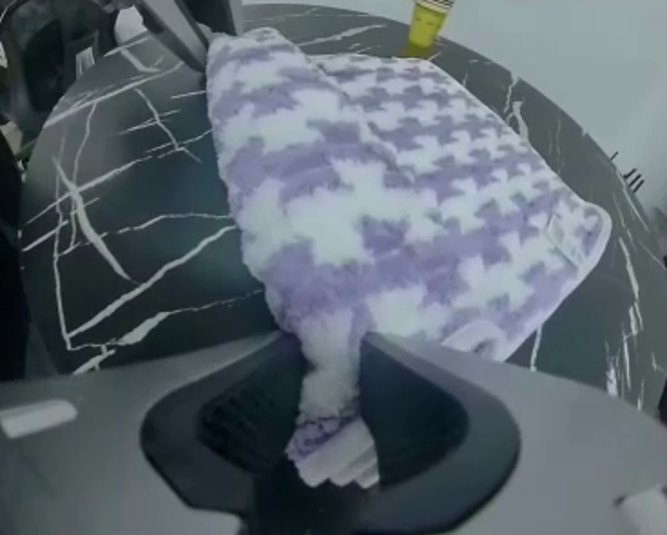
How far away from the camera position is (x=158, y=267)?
13.4 centimetres

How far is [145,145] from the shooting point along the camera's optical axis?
16.5cm

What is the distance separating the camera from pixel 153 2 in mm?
121

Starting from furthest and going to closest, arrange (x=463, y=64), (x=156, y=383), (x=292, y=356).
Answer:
1. (x=463, y=64)
2. (x=292, y=356)
3. (x=156, y=383)

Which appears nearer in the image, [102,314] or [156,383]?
[156,383]

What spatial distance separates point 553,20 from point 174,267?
1.120 metres

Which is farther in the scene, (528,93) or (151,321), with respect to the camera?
(528,93)

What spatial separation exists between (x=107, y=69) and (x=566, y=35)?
116.9 centimetres

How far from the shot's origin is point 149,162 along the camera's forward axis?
6.30 inches

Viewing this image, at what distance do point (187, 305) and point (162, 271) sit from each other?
0.080ft

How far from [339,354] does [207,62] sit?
0.248m

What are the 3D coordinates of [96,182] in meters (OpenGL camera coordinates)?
(-0.160, 0.048, -0.145)

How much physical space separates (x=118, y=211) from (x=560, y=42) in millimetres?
1161

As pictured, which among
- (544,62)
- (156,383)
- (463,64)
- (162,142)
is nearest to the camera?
(156,383)

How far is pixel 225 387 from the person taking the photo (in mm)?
73

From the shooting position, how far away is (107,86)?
0.612 feet

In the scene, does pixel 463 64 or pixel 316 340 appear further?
pixel 463 64

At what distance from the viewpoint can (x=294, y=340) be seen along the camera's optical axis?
11.1cm

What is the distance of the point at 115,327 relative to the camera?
0.382ft

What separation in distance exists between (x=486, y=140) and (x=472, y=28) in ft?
2.588

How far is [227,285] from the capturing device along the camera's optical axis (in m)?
0.138

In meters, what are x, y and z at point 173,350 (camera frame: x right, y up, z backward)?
(-0.073, -0.041, -0.120)

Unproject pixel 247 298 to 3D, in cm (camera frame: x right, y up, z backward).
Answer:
(-4.3, -1.6, -13.8)
